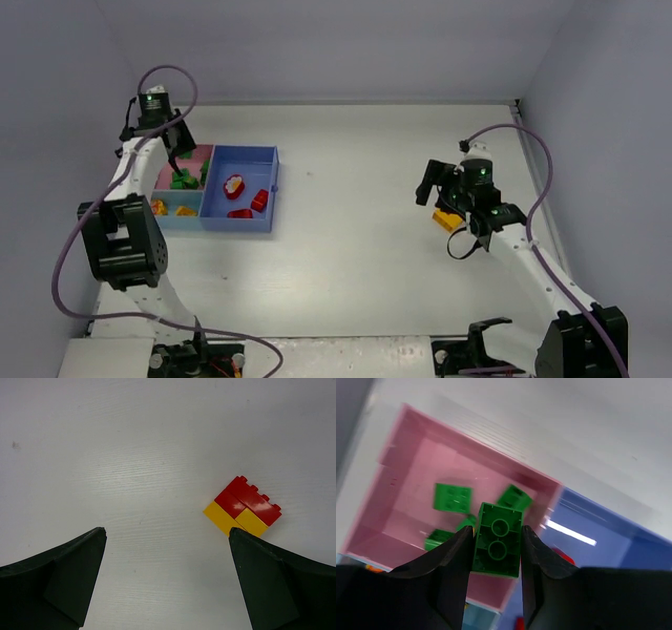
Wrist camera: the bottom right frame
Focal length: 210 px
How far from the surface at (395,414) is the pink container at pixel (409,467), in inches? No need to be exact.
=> Close to 3 in.
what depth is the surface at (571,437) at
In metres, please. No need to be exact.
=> Its depth is about 0.28 m.
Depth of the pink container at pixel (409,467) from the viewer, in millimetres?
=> Depth: 249 mm.
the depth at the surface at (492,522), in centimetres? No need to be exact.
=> Somewhere near 13 cm.
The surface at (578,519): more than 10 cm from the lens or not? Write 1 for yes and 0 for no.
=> 1
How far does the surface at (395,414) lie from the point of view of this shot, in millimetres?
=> That's 247 mm.
